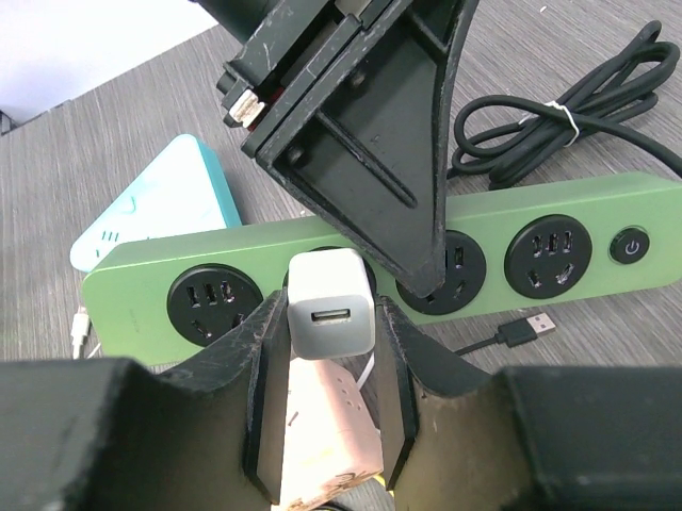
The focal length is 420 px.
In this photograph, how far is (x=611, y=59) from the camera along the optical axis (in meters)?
0.296

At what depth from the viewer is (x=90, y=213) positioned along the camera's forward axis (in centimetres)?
37.7

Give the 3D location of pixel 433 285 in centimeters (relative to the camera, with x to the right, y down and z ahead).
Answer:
(3.4, 1.2, 15.9)

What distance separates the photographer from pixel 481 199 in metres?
0.172

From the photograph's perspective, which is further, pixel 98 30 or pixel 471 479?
pixel 98 30

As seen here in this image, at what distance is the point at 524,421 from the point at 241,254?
0.129m

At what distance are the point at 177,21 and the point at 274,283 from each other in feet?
1.613

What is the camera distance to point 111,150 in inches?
16.13

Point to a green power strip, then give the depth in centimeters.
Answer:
[160, 267], 15.3 centimeters

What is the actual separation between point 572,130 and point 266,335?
26.4 centimetres

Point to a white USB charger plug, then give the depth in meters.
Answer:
(330, 309), 0.132 meters

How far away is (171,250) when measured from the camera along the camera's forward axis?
0.160 meters

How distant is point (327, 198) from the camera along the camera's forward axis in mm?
143

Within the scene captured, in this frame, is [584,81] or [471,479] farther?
[584,81]

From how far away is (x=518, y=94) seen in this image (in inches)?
12.80

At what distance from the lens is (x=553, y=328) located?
0.238m

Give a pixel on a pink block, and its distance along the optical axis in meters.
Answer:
(321, 438), 0.187 meters

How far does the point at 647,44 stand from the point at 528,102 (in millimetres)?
92

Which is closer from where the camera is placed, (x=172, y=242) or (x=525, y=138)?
(x=172, y=242)

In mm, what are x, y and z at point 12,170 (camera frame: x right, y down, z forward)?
(-347, -88, 433)
